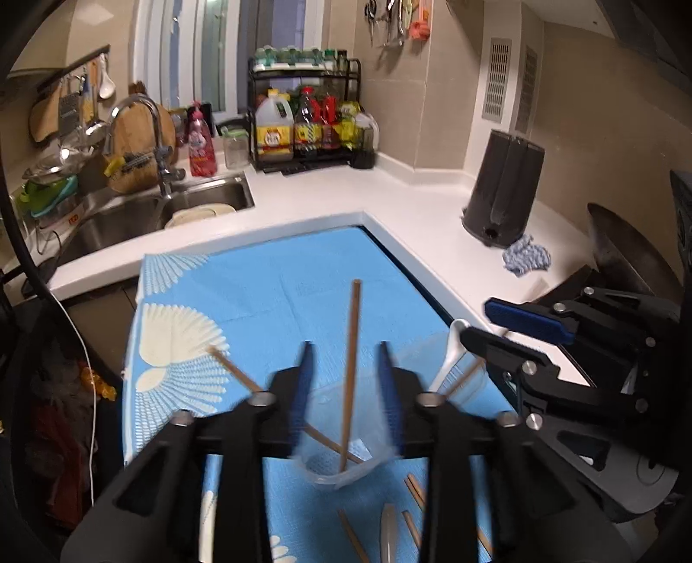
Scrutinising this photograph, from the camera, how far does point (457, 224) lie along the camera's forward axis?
585 mm

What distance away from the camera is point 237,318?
0.389 m

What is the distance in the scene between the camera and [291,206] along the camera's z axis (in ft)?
1.963

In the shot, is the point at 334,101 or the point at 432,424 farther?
the point at 334,101

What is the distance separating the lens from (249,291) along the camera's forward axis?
432 millimetres

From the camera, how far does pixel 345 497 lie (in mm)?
214

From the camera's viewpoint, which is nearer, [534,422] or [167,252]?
[534,422]

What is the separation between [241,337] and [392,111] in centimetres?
77.7

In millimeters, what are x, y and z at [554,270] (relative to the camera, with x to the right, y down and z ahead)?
(477, -29, 474)

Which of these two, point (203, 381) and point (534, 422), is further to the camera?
point (203, 381)

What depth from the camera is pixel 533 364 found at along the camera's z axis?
0.309 feet

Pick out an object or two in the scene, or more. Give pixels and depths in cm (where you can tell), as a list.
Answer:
- blue cloth (303, 277): 46.9 cm
- condiment rack (307, 111): 75.8 cm
- double sink (130, 211): 66.7 cm
- clear plastic cup (323, 464)
- white spoon (450, 351)
- dark knife block (504, 191): 41.8 cm

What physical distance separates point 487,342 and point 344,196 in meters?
0.601

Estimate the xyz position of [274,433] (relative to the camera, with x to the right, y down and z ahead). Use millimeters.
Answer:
(-22, 46, 69)

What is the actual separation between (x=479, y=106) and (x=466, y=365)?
2.718 feet

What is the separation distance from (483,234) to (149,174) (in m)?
1.039

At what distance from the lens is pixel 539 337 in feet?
0.380

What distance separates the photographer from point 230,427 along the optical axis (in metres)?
0.065
